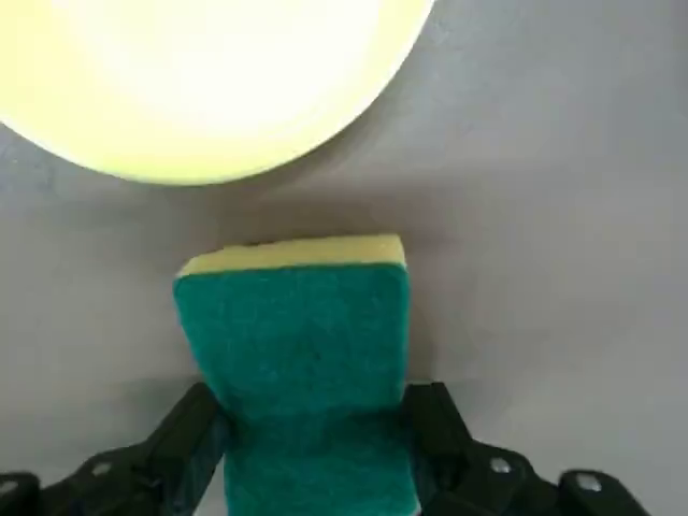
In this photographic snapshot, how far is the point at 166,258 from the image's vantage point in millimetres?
145

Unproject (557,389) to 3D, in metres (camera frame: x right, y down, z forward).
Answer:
(0.084, 0.051, 0.165)

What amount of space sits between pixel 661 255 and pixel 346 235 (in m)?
0.116

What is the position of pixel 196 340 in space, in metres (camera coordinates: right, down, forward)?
(-0.043, 0.022, 0.118)

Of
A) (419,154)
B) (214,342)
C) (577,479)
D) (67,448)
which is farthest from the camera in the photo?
(67,448)

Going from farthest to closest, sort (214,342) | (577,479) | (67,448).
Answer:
(67,448)
(214,342)
(577,479)

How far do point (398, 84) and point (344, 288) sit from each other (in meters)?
0.069

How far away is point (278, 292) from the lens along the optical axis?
0.113 metres

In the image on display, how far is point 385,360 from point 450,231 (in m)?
0.054

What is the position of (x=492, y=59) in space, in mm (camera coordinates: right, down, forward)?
(46, -65, 131)

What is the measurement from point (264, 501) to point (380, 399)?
5.3 cm

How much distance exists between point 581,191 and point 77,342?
0.621 feet

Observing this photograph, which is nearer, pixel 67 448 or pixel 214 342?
pixel 214 342

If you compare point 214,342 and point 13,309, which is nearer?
point 214,342

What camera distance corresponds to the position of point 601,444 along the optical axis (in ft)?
0.571

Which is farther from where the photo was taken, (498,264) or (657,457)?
(657,457)

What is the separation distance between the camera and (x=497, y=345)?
15.9 centimetres

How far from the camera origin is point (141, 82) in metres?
0.123

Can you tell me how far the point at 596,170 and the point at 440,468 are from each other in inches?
4.38

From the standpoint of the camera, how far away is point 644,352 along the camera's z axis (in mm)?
162

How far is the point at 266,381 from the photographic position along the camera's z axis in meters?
0.122

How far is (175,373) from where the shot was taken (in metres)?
0.158

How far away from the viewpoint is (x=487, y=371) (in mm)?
162
